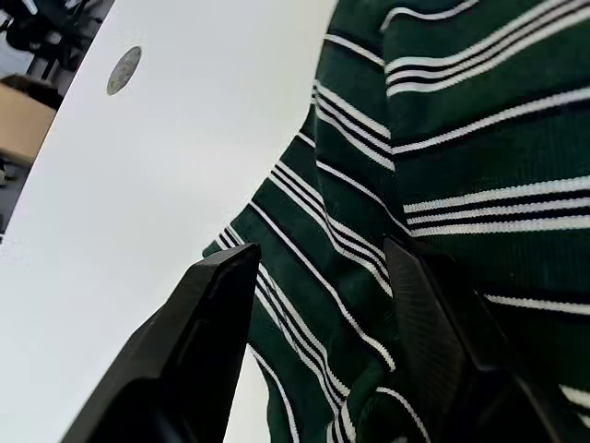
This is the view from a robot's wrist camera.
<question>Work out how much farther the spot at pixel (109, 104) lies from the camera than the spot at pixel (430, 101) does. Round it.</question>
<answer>8 inches.</answer>
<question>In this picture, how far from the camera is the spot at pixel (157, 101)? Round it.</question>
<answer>10 inches.</answer>
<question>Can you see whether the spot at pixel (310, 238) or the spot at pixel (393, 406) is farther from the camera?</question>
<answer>The spot at pixel (310, 238).</answer>
